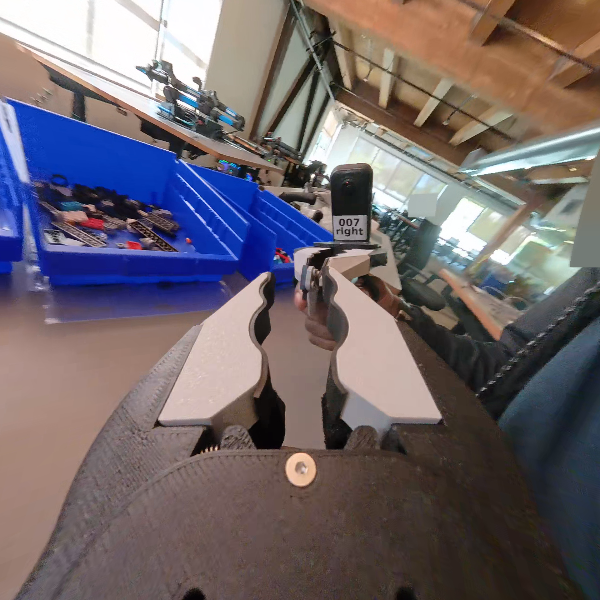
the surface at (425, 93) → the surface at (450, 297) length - 5.4 m
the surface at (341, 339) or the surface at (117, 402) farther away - The surface at (117, 402)
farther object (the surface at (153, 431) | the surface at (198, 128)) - The surface at (198, 128)
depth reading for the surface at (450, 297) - 1.7 m
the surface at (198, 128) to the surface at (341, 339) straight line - 2.4 m
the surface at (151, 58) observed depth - 2.8 m
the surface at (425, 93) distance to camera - 4.9 m
